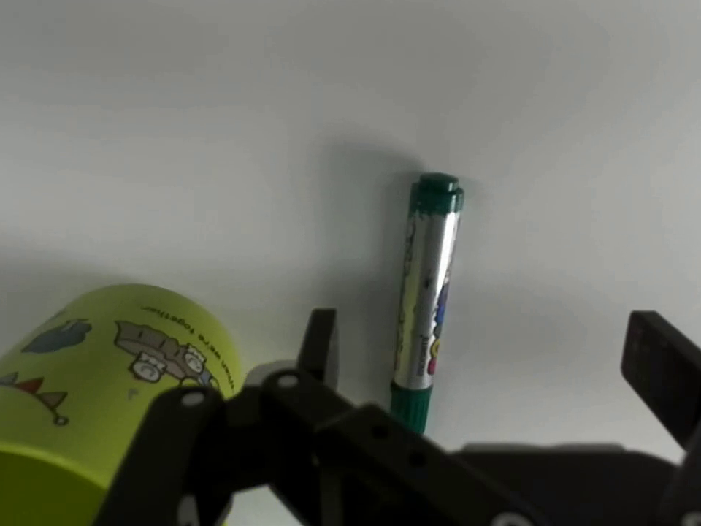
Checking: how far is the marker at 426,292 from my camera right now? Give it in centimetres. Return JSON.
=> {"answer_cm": 20.5}
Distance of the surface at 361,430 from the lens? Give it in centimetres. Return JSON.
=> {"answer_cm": 9.1}
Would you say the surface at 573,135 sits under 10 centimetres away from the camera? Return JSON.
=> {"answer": false}
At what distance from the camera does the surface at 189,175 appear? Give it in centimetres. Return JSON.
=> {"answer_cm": 20.4}
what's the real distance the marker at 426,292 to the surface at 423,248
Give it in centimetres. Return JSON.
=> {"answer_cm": 1.8}
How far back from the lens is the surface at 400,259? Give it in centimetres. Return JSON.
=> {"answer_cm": 21.6}
